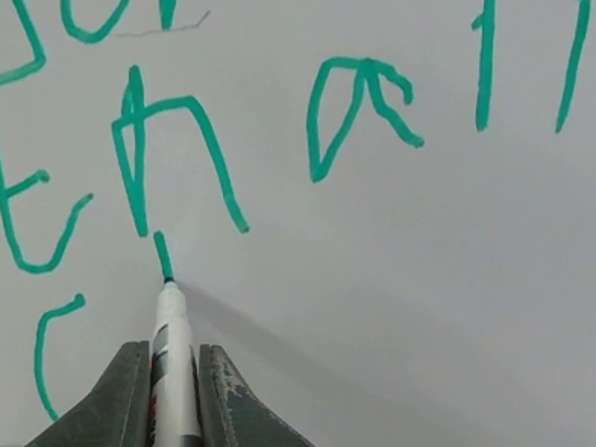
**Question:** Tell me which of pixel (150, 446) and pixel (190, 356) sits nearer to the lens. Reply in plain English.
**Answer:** Of pixel (190, 356) and pixel (150, 446), the one nearer the lens is pixel (150, 446).

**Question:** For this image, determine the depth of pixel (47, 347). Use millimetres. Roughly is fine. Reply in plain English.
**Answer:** The depth at pixel (47, 347) is 191 mm.

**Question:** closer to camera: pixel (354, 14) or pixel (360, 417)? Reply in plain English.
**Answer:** Between pixel (360, 417) and pixel (354, 14), the nearer to the camera turns out to be pixel (354, 14).

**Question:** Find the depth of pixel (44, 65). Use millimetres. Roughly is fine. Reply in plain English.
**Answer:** From where the picture was taken, pixel (44, 65) is about 164 mm away.

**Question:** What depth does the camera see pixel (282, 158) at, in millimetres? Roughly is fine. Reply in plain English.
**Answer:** The estimated depth of pixel (282, 158) from the camera is 181 mm.

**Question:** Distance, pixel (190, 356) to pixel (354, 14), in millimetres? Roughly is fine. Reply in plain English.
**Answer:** Going straight from pixel (190, 356) to pixel (354, 14) covers 96 mm.

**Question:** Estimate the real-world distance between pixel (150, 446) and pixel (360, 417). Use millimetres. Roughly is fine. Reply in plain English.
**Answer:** The straight-line distance between pixel (150, 446) and pixel (360, 417) is 122 mm.

